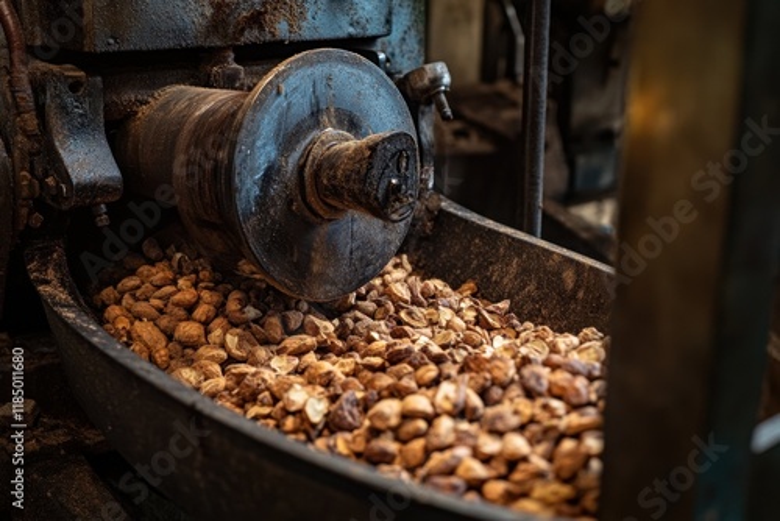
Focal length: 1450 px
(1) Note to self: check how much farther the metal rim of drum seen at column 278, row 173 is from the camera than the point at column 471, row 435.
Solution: 0.18 m
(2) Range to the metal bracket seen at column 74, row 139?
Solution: 1.23 m
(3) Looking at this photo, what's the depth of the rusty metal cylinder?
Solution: 1.19 m
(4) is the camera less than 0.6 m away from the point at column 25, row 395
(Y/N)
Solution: N
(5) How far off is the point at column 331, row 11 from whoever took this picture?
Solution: 1.36 m
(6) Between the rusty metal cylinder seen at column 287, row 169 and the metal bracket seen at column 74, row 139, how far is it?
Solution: 0.19 m
